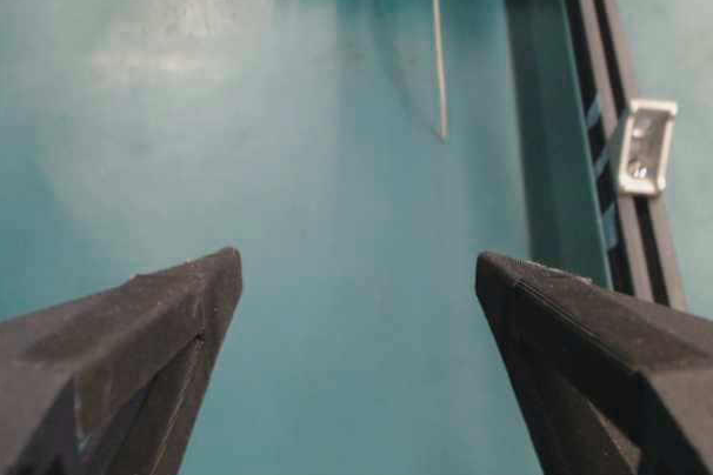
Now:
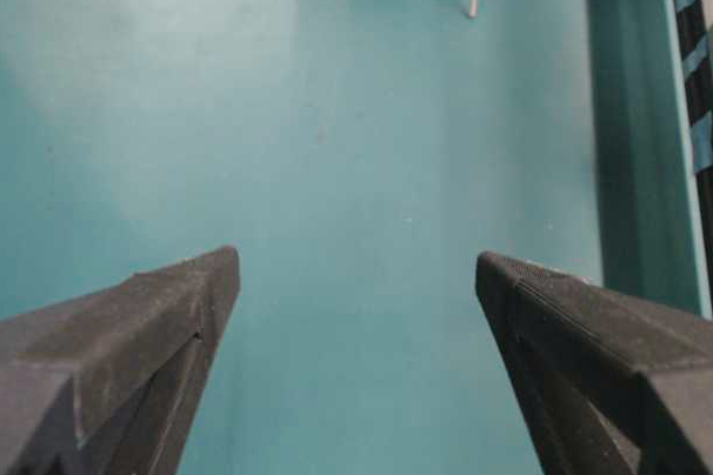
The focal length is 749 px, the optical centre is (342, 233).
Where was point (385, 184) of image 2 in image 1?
[358, 268]
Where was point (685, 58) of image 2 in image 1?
[595, 164]
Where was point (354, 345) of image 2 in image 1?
[336, 398]
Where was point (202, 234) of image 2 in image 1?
hidden
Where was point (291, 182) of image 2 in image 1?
[281, 269]
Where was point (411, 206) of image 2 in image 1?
[380, 286]
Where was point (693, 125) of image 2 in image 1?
[603, 214]
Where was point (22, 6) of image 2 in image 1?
[61, 136]
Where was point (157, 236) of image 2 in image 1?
hidden
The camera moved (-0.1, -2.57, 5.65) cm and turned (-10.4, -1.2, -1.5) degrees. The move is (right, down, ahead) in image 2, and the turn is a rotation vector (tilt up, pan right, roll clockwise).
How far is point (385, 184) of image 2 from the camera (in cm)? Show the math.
In image 1: (358, 268)
Lens distortion: small
Corrected for the turn = (358, 268) rotated by (10.4, 1.2, 1.5) degrees = (375, 132)
Disparity in y = 132 - 184 = -52 px
Pixels from centre = 132 - 233 = -101 px
Depth = (focal length * move down - pixels from centre * move ahead) / disparity = (749 * (-2.57) - (-101) * 5.65) / (-52) = (-1924.93 - (-570.65)) / (-52) = -1354.28 / (-52) = 26.0 cm
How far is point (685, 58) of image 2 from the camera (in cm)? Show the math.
In image 1: (595, 164)
Lens distortion: small
Corrected for the turn = (595, 164) rotated by (10.4, 1.2, 1.5) degrees = (625, 29)
Disparity in x = 625 - 685 = -60 px
Pixels from centre = 625 - 342 = 283 px
Depth = (focal length * move right - pixels from centre * move ahead) / disparity = (749 * (-0.1) - 283 * 5.65) / (-60) = (-74.9 - 1598.95) / (-60) = -1673.85 / (-60) = 27.9 cm
